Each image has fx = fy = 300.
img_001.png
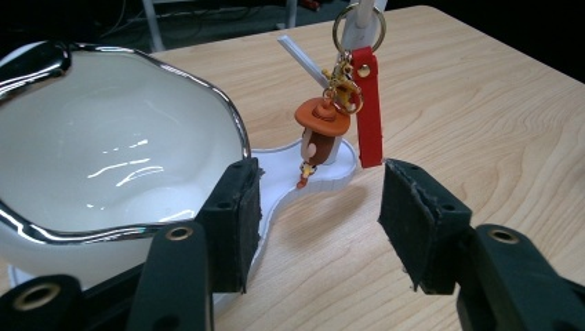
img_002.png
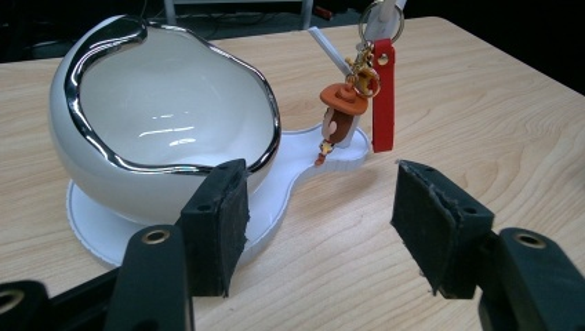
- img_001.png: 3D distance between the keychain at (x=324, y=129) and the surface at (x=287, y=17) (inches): 71.4
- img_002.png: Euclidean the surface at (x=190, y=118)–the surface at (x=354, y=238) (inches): 6.3
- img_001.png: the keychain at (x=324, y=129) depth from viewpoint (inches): 7.3
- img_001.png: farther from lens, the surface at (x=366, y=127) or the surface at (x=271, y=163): surface at (x=271, y=163)
